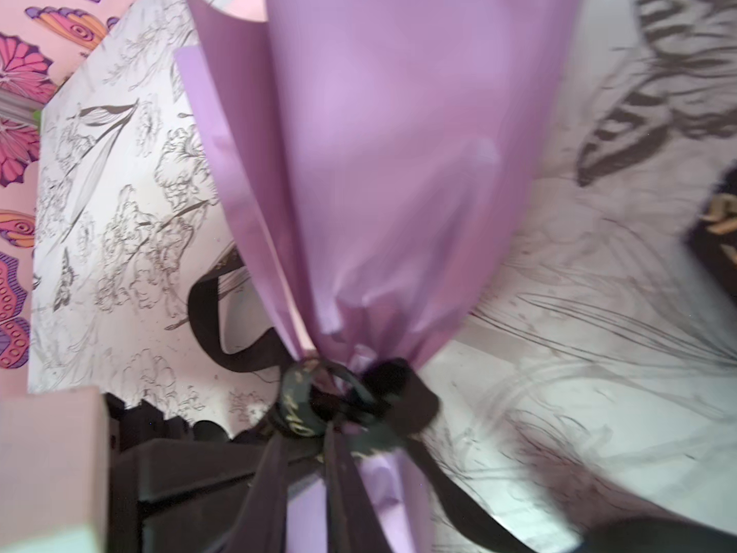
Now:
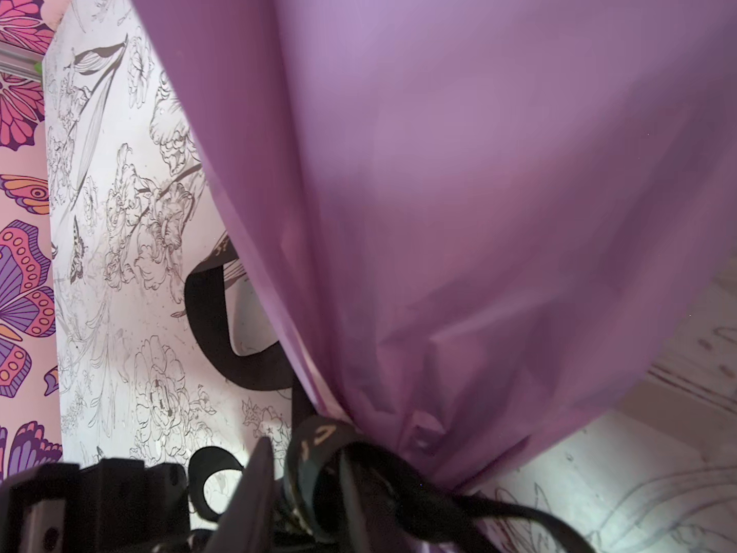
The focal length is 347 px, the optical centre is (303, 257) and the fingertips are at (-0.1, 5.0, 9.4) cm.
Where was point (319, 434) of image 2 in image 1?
[306, 366]
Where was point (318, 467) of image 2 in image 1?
[309, 382]
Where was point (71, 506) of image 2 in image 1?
[116, 427]
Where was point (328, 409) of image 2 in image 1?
[305, 353]
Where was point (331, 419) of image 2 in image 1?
[308, 358]
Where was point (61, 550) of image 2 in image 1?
[119, 448]
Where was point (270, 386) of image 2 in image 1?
[255, 371]
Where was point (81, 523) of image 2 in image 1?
[128, 439]
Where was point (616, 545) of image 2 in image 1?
[480, 433]
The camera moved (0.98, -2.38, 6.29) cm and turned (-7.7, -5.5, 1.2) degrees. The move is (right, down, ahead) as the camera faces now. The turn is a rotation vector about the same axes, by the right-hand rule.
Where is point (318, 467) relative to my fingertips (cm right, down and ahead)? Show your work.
Same point in image 1: (309, 382)
Lens distortion: small
Without the rotation = (309, 382) rotated by (7.7, 5.5, -1.2) degrees = (344, 332)
Disparity in y = 332 - 467 = -135 px
Pixels from centre = 332 - 257 = 75 px
Depth = (focal length × move down - pixels from centre × move ahead) / disparity = (347 × (-2.38) - 75 × 6.29) / (-135) = (-825.86 - 471.75) / (-135) = -1297.61 / (-135) = 9.6 cm
Right of the camera ≈ 0.4 cm
Down from the camera ≈ 5.4 cm
Offset = (right, down, depth) - fingertips = (0.4, 5.4, 9.6) - (-0.1, 5.0, 9.4) = (0.5, 0.4, 0.2) cm
Between the fingers? yes
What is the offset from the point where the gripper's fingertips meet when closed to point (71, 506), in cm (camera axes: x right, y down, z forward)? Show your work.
Same point in image 1: (116, 427)
Lens distortion: small
Without the rotation = (116, 427) rotated by (7.7, 5.5, -1.2) degrees = (168, 370)
Disparity in y = 370 - 506 = -136 px
Pixels from centre = 370 - 257 = 113 px
Depth = (focal length × move down - pixels from centre × move ahead) / disparity = (347 × (-2.38) - 113 × 6.29) / (-136) = (-825.86 - 710.77) / (-136) = -1536.63 / (-136) = 11.3 cm
Right of the camera ≈ -7.6 cm
Down from the camera ≈ 7.6 cm
Offset = (right, down, depth) - fingertips = (-7.6, 7.6, 11.3) - (-0.1, 5.0, 9.4) = (-7.5, 2.6, 1.9) cm
Between the fingers? no
